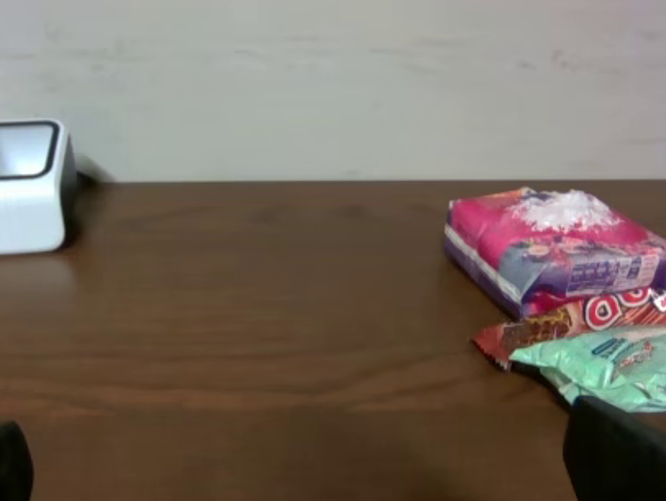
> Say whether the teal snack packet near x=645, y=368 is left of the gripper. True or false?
False.
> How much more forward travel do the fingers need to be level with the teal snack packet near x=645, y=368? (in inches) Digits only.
7.2
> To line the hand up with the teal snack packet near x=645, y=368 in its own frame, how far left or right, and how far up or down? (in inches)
8.3 right / 4.4 down
